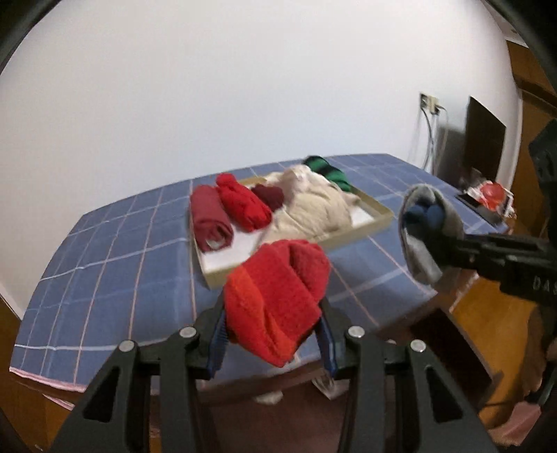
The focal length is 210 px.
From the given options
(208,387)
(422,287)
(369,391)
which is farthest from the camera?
(422,287)

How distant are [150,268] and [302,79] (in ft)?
2.036

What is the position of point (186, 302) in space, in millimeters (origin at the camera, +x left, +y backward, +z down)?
(105, -232, 79)

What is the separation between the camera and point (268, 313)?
8.7 cm

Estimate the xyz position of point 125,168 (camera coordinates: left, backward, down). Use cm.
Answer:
(43.3, -48.9, -19.9)

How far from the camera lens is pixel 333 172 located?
39.4cm

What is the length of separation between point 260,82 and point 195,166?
306 millimetres

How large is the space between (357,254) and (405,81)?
77.6cm

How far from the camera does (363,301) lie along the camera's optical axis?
21.8 centimetres

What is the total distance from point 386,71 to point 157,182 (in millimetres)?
868

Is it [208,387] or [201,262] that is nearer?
[208,387]

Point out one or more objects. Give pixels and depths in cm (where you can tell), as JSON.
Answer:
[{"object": "dark screen", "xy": [485, 139]}, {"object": "open drawer", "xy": [449, 334]}, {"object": "blue checked tablecloth", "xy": [115, 265], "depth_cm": 29.2}, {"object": "shallow cardboard tray", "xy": [369, 223], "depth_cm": 30.6}]

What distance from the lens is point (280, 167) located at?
593 millimetres

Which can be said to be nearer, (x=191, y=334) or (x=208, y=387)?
(x=191, y=334)

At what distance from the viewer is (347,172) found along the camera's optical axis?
0.546 metres

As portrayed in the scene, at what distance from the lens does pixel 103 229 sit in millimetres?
400

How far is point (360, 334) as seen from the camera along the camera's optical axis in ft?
0.231

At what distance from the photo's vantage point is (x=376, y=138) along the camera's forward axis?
67.1 cm
